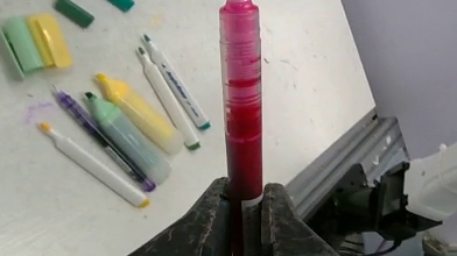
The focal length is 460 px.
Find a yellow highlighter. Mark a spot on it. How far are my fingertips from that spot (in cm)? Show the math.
Where the fingertips would meet: at (249, 192), depth ≈ 14.9 cm
Yellow highlighter: at (149, 121), depth ≈ 41.3 cm
Ahead = object depth − fingertip depth = 41.3 − 14.9 = 26.4 cm
Right of the fingertips ≈ -10.0 cm
Down from the fingertips ≈ -3.4 cm
Distance = √(ahead² + right² + down²) = √(26.4² + (-10.0)² + (-3.4)²) = 28.4 cm
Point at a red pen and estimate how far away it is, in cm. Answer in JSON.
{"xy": [240, 13], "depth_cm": 10.6}
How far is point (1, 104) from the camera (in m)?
0.329
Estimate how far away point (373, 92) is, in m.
0.873
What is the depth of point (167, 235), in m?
0.097
